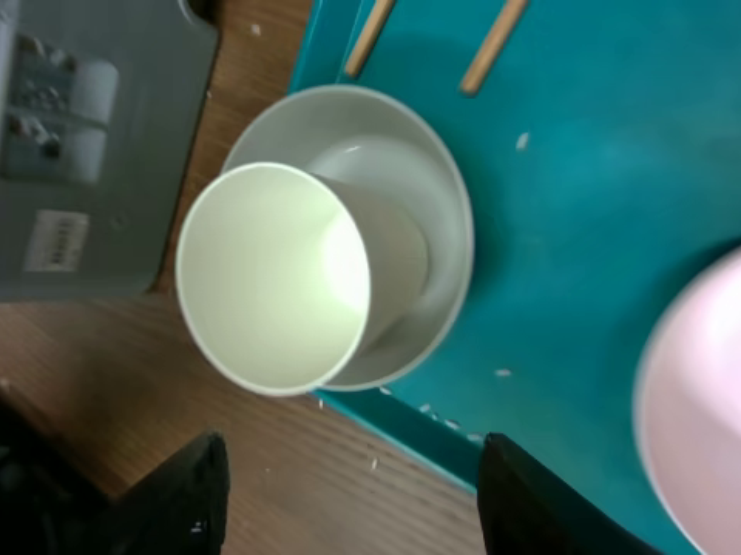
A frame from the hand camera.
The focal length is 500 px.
The white plate at (x=340, y=131) lies ahead of the gripper tips, along the gripper axis, by 16 cm.
To aim the arm at the white plate at (x=340, y=131), jog it 1 cm left and 4 cm up.
